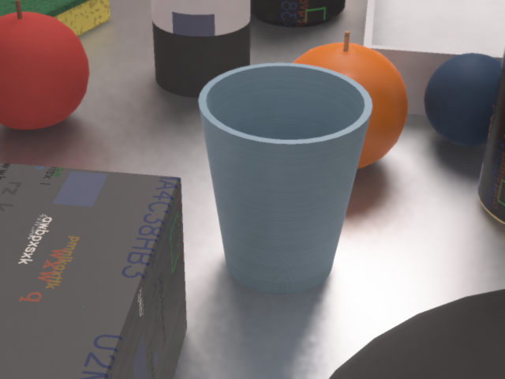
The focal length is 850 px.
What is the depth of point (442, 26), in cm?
60.2
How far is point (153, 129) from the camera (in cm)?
48.0
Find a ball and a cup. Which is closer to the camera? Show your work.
Ball: at (463, 98), depth: about 43.7 cm
Cup: at (282, 179), depth: about 32.0 cm
Comparison: 32.0 < 43.7
Answer: cup
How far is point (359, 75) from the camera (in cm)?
40.9
